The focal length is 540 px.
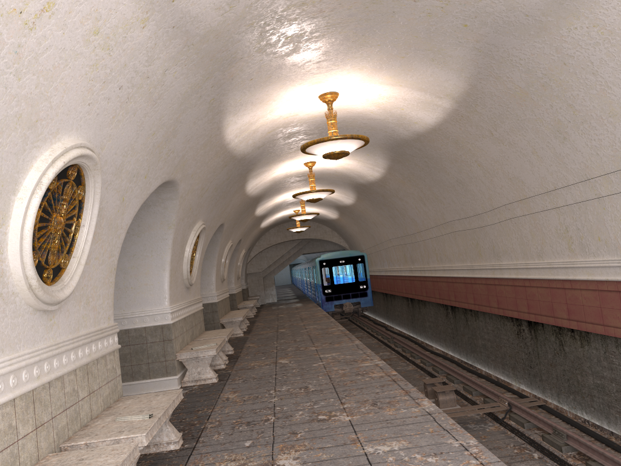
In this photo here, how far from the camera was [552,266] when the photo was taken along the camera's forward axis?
25.0ft

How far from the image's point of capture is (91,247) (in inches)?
185

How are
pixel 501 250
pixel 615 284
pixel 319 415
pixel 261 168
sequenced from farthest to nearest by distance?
pixel 261 168 > pixel 501 250 > pixel 615 284 > pixel 319 415

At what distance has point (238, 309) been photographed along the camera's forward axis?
809 inches

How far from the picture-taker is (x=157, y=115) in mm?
5017

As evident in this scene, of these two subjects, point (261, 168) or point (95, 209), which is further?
point (261, 168)

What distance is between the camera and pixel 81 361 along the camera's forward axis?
440 cm

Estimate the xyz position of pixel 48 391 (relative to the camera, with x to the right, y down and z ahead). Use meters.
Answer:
(-1.84, 1.11, 3.76)

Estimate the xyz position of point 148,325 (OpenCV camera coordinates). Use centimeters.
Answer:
(-243, 139, 806)

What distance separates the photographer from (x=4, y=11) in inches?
99.3

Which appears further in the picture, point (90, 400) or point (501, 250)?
point (501, 250)

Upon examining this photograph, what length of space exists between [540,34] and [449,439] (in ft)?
12.5

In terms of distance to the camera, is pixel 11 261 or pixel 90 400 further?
pixel 90 400

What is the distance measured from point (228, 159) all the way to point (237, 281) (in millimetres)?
13235

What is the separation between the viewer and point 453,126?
804 centimetres

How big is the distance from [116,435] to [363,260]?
18722 millimetres

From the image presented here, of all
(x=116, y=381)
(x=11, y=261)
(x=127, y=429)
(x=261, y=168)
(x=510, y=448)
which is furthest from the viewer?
(x=261, y=168)

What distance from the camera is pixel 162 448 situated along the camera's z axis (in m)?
5.07

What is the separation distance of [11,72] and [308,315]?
51.1 ft

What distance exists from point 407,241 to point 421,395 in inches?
386

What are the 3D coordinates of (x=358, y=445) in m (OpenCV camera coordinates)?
(0.40, 1.81, 4.57)

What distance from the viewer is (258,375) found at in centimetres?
834

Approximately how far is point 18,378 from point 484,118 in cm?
620
